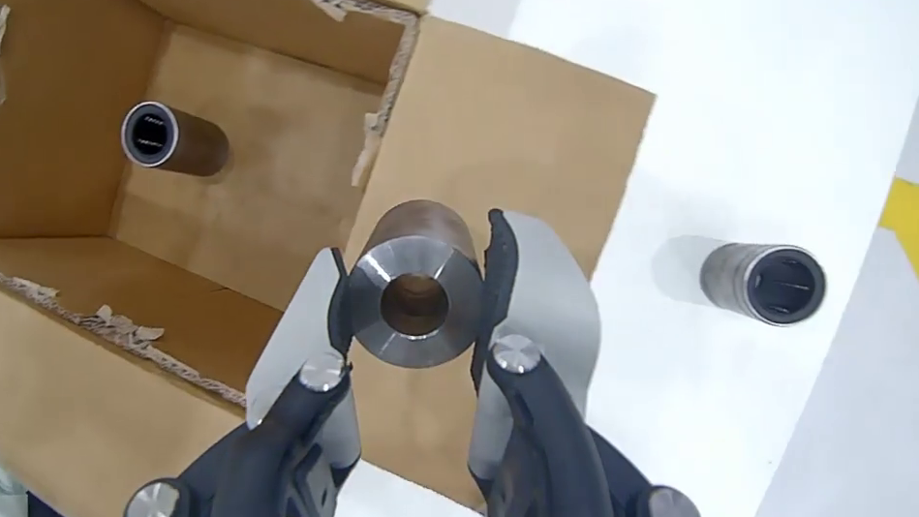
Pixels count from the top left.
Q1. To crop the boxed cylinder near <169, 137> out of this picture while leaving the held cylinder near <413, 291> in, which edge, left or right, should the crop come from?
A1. Left.

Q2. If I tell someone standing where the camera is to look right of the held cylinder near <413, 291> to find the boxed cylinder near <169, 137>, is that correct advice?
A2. No.

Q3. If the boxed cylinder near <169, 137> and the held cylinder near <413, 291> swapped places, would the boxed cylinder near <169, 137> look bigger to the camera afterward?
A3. Yes.

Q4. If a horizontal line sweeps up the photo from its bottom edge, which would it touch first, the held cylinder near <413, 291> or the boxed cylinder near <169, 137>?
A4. The held cylinder.

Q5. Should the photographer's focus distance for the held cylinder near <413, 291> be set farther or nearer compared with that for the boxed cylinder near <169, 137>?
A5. Nearer.

